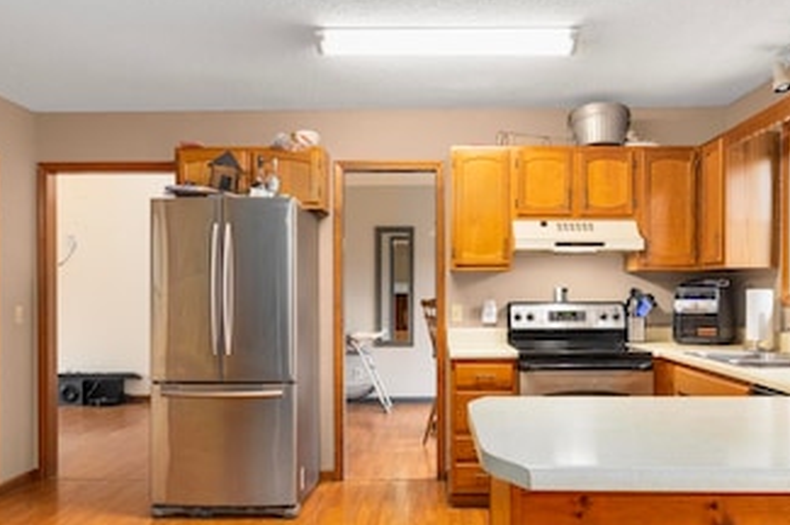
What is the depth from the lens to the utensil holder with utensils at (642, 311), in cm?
469.1
